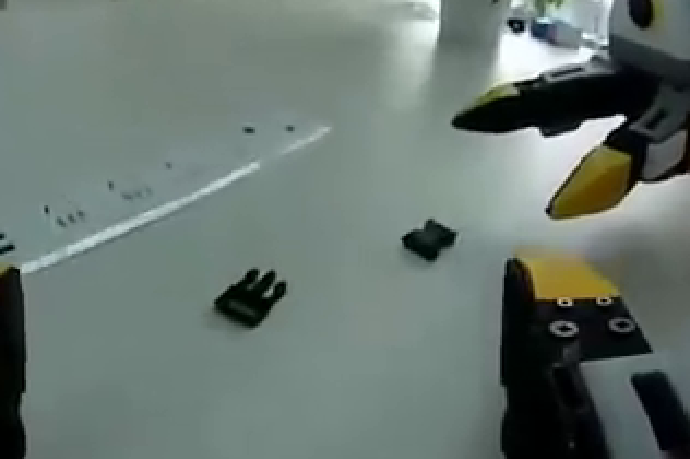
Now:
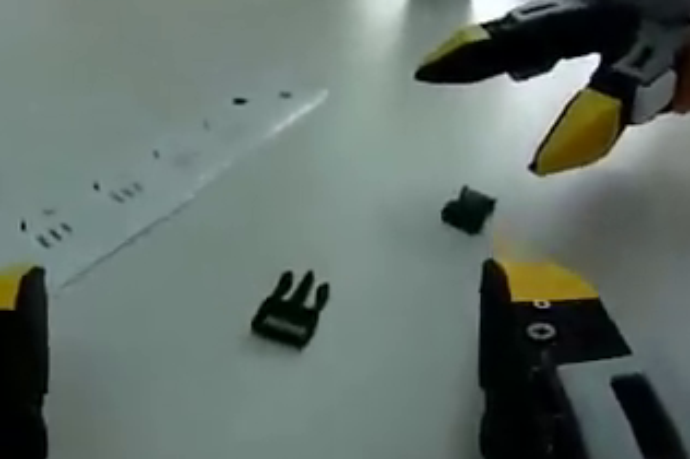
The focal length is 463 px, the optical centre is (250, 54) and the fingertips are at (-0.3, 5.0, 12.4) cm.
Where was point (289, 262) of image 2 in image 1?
[260, 262]
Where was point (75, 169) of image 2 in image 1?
[91, 170]
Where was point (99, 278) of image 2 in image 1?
[89, 261]
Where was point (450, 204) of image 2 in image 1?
[413, 232]
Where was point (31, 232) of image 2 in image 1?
[52, 215]
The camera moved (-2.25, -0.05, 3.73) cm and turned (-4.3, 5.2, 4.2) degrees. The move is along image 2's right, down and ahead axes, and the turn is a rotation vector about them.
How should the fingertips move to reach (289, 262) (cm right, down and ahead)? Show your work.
Match in image 1: (260, 262)
Lens distortion: large, but it has little effect on this depth
Without the rotation = (260, 262) rotated by (4.3, -5.2, -4.2) degrees = (232, 222)
Shift in x = 232 - 289 = -57 px
Pixels from centre = 232 - 250 = -18 px
Depth = (focal length · move right - pixels from centre · move ahead) / shift = (463 · (-2.25) - (-18) · 3.73) / (-57) = (-1041.75 - (-67.14)) / (-57) = -974.61 / (-57) = 17.1 cm
Right of the camera ≈ 1.5 cm
Down from the camera ≈ 8.3 cm
Offset = (right, down, depth) - fingertips = (1.5, 8.3, 17.1) - (-0.3, 5.0, 12.4) = (1.8, 3.3, 4.7) cm
Between the fingers? no
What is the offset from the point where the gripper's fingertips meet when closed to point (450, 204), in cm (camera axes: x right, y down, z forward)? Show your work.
Match in image 1: (413, 232)
Lens distortion: large, but it has little effect on this depth
Without the rotation = (413, 232) rotated by (4.3, -5.2, -4.2) degrees = (374, 179)
Shift in x = 374 - 450 = -76 px
Pixels from centre = 374 - 250 = 124 px
Depth = (focal length · move right - pixels from centre · move ahead) / shift = (463 · (-2.25) - 124 · 3.73) / (-76) = (-1041.75 - 462.52) / (-76) = -1504.27 / (-76) = 19.8 cm
Right of the camera ≈ 9.5 cm
Down from the camera ≈ 7.1 cm
Offset = (right, down, depth) - fingertips = (9.5, 7.1, 19.8) - (-0.3, 5.0, 12.4) = (9.8, 2.1, 7.4) cm
Between the fingers? no
